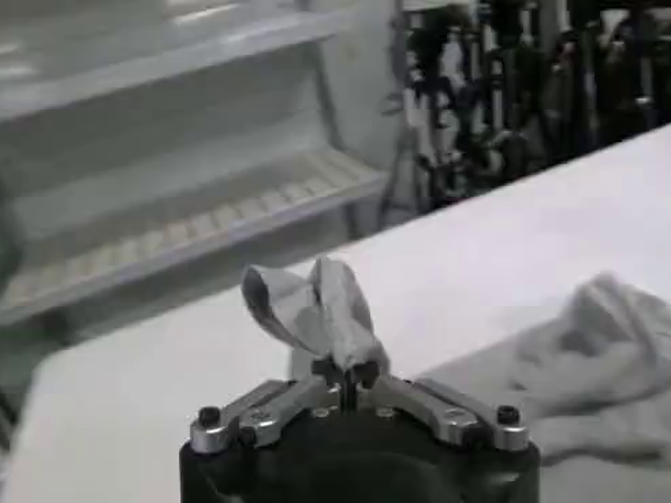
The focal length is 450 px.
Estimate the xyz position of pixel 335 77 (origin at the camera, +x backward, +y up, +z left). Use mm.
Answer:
(-1329, 511, 2)

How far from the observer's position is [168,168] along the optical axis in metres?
1.251

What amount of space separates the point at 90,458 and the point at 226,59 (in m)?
0.742

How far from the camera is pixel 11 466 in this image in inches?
16.45

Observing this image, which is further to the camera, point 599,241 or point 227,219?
point 227,219

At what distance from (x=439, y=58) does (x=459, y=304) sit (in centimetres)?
90.0

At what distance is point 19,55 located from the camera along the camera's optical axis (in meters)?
1.041

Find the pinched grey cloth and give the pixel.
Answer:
(316, 313)

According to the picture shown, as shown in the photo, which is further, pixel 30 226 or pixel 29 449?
pixel 30 226

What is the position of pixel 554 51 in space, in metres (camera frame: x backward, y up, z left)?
(-1.450, 0.631, -0.687)

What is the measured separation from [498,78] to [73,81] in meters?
1.036

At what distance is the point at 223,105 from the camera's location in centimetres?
124.9

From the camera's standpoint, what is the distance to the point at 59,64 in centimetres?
107.9

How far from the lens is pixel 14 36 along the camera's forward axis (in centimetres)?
102.6

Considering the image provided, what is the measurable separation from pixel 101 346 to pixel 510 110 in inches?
49.22

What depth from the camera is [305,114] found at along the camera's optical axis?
4.406 feet

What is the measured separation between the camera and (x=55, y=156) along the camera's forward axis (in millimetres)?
1130

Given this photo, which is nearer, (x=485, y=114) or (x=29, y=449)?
(x=29, y=449)
